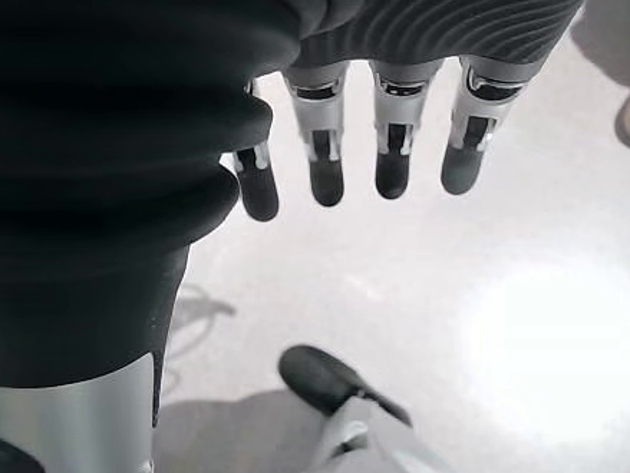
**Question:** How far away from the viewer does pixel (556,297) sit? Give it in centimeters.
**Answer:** About 53.3 cm.

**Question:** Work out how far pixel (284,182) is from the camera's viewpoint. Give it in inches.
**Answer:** About 25.3 in.

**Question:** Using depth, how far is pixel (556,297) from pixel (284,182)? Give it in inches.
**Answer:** About 15.7 in.

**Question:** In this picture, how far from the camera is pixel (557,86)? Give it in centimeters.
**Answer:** About 60.0 cm.

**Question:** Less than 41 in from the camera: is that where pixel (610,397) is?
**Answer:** Yes.

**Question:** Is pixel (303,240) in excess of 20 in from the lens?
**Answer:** Yes.

